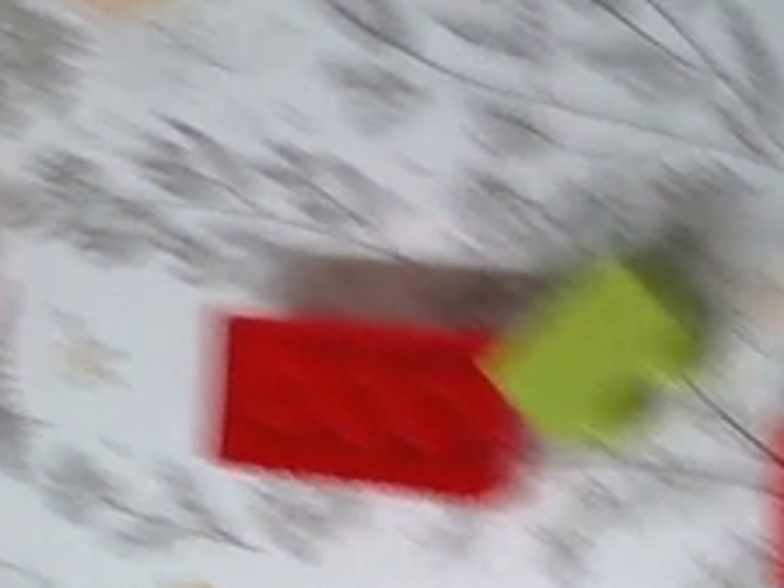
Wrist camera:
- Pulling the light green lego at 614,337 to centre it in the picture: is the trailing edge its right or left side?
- right
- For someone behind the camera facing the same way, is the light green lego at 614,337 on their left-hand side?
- no
